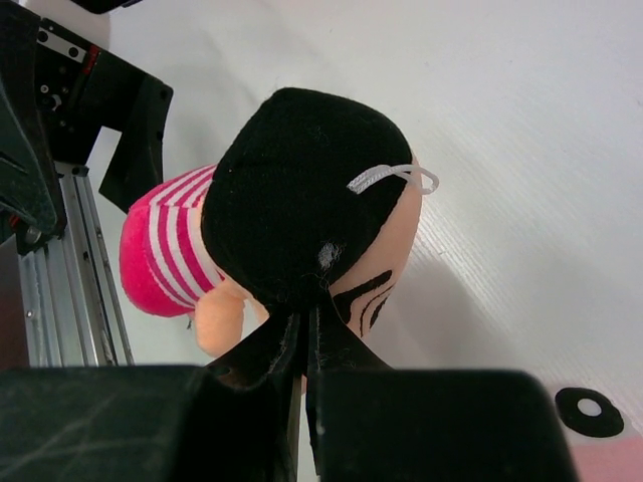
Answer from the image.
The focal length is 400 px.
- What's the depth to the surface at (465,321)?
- Looks like 266 millimeters.
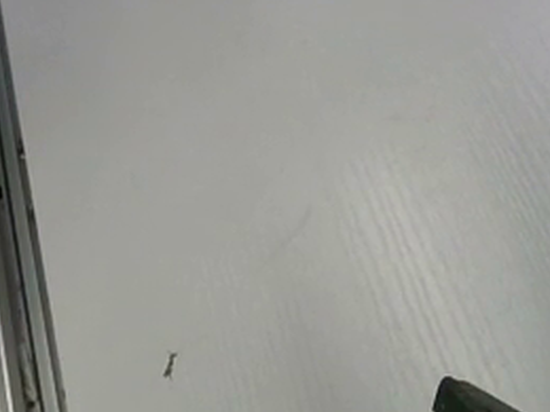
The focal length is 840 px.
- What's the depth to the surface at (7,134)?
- Looks like 510 millimeters.
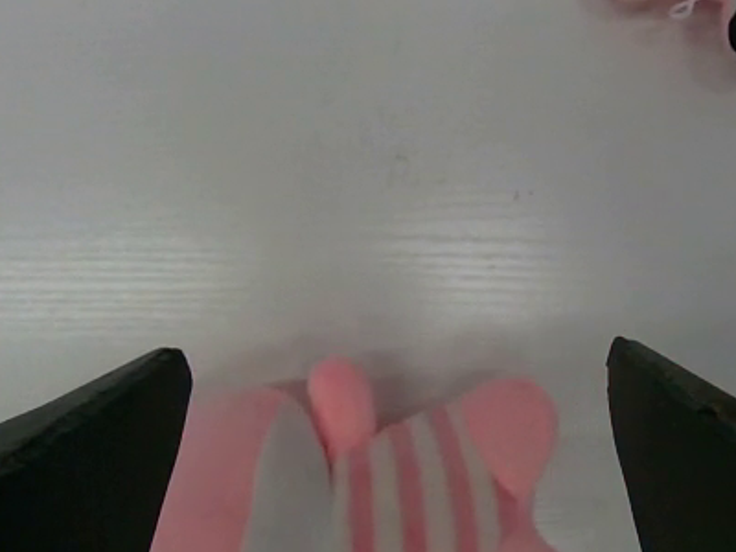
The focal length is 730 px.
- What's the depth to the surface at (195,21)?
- Looks like 337 millimeters.
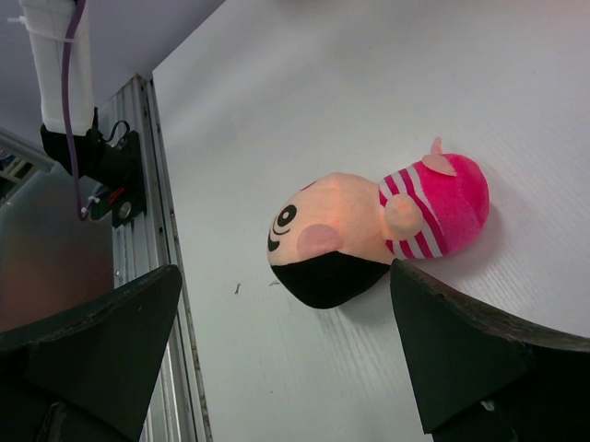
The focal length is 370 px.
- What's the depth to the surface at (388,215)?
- Looks like 241 millimeters.
